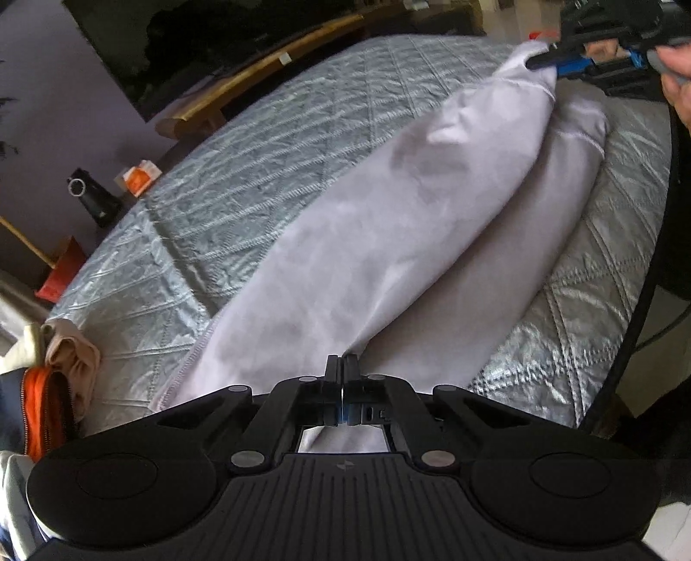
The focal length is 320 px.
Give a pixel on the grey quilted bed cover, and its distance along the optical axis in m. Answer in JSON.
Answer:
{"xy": [268, 164], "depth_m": 0.359}

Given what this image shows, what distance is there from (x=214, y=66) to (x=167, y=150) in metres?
0.438

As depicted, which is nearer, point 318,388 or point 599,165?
point 318,388

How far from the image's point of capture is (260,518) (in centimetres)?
4.4

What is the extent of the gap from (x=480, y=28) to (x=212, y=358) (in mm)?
2179

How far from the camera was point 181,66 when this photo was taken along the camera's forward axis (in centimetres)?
80.9

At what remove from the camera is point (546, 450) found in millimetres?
56

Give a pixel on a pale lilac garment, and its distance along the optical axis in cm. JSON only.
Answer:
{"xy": [388, 241], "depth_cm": 18.7}

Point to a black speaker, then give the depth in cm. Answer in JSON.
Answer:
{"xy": [93, 199], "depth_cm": 86.2}

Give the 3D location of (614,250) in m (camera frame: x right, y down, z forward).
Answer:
(0.170, -0.025, 0.150)

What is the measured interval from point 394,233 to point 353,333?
0.216 feet

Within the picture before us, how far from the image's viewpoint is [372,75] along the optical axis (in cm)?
42.4

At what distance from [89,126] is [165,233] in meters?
1.100

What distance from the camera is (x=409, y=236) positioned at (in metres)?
0.185

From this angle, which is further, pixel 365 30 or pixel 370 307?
pixel 365 30

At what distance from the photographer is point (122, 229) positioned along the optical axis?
458 mm

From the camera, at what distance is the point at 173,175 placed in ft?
1.575

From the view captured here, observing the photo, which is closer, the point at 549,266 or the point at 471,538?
the point at 471,538

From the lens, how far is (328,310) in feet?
0.576

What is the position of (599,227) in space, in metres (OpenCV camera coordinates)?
(0.168, -0.041, 0.162)

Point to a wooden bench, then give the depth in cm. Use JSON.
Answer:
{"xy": [248, 77], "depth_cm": 85.4}
